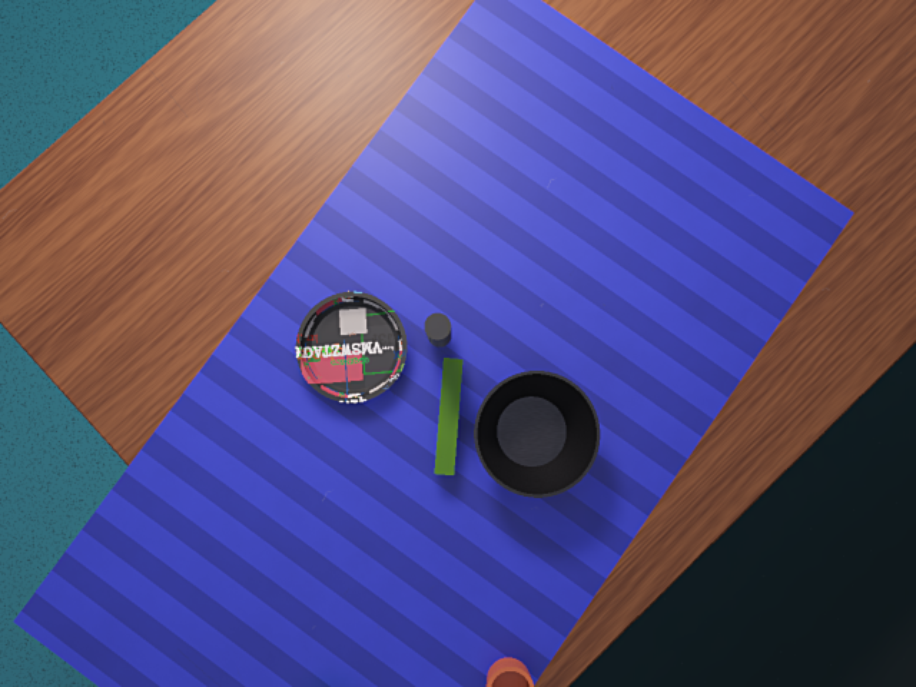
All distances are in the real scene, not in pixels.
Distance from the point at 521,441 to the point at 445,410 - 68 mm
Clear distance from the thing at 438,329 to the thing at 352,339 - 17 mm
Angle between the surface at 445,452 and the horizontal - 0 degrees
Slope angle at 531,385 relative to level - 64 degrees
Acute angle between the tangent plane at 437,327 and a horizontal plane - 0 degrees
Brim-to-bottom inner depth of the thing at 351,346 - 11 mm
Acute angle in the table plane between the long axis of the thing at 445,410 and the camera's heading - 1 degree
